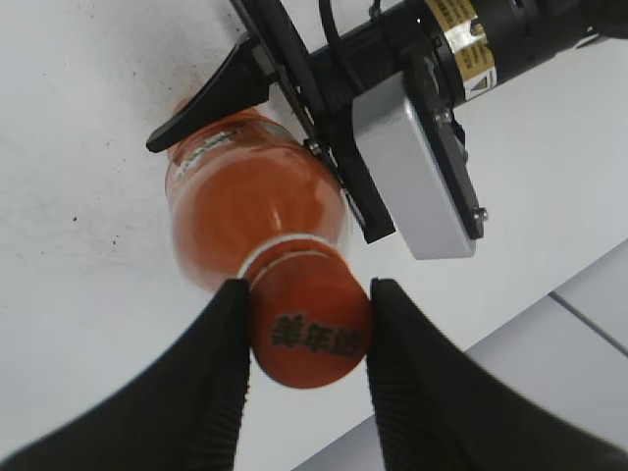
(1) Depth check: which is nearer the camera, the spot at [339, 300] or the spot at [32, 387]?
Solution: the spot at [339, 300]
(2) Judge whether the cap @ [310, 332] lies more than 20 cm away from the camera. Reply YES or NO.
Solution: NO
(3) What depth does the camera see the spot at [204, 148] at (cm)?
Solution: 19.0 cm
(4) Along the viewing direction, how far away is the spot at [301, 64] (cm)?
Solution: 21.6 cm
